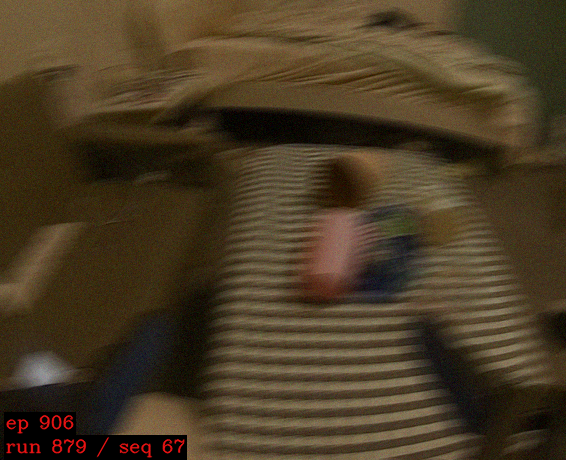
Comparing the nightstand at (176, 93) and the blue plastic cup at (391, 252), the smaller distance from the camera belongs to the blue plastic cup.
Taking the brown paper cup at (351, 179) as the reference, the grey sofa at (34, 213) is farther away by 0.187 m.
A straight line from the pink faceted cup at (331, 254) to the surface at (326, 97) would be 1.242 m long.
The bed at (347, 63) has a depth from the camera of 1.239 m.
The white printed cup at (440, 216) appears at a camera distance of 0.371 m.
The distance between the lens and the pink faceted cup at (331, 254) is 0.323 m.
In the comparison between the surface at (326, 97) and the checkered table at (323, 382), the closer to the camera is the checkered table at (323, 382).
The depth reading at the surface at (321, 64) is 1.263 m.
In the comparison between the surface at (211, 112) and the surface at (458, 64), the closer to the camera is the surface at (458, 64).
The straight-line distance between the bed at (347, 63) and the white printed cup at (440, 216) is 1.169 m.
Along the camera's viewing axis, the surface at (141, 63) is 1.250 m out.
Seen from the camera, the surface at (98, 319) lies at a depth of 0.516 m.
